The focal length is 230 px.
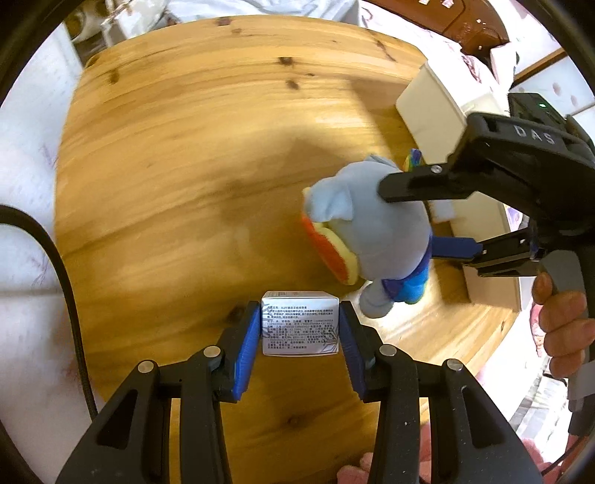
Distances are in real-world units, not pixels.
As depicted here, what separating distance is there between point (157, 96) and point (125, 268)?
0.177 meters

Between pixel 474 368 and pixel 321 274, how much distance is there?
1.006ft

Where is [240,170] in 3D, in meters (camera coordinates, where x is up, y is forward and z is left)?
(0.066, 0.182, 0.049)

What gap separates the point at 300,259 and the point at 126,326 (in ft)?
0.527

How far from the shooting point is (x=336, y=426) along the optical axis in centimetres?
17.6

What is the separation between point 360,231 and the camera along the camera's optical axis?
0.137 m

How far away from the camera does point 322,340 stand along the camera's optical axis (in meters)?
0.111

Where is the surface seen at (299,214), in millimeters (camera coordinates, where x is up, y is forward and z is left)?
(29, 191, -1)

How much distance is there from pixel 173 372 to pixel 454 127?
12.19 inches

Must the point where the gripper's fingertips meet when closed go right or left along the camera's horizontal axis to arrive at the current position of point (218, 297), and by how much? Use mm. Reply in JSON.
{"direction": "left", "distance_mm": 61}

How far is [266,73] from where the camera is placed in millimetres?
202

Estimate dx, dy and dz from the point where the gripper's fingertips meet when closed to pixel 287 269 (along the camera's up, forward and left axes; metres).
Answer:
(0.018, 0.053, 0.008)

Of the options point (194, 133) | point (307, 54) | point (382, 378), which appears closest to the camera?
point (382, 378)

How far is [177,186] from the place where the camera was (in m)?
0.167

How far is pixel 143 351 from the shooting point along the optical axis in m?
0.143

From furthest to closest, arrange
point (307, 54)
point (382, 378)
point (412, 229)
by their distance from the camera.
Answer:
point (307, 54) > point (412, 229) > point (382, 378)

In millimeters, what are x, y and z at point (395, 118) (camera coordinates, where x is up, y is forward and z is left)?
(168, 242, -126)

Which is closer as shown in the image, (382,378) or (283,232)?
(382,378)

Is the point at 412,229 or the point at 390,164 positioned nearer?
the point at 412,229

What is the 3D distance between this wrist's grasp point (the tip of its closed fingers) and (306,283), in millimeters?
56

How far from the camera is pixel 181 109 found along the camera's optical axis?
0.173 m

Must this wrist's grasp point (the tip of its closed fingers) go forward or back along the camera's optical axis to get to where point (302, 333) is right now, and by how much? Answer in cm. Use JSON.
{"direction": "back", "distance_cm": 2.0}

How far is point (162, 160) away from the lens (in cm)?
16.4

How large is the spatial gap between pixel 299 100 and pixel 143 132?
0.538 feet

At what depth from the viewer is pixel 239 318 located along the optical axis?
0.168m

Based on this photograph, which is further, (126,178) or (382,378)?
(126,178)

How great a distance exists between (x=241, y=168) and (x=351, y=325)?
15.3 cm
